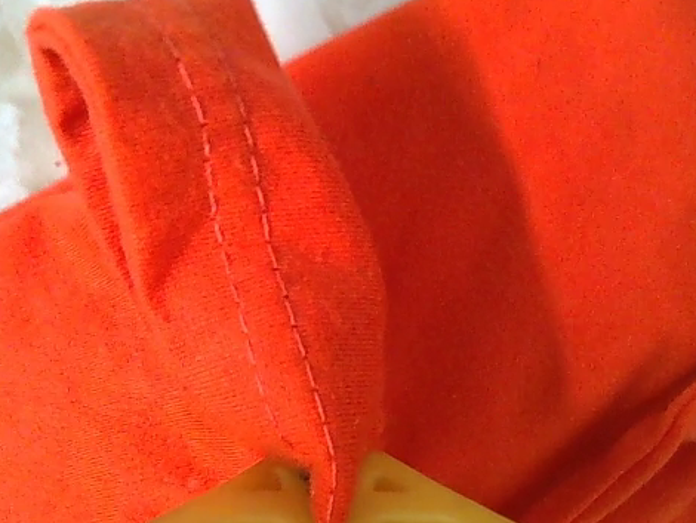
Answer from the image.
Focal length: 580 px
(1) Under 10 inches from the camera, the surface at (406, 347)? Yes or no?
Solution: yes
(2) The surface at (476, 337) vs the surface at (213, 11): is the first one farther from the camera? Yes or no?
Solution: yes
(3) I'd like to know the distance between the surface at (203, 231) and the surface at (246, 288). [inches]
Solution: approx. 0.3 inches
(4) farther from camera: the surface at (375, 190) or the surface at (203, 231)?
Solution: the surface at (375, 190)
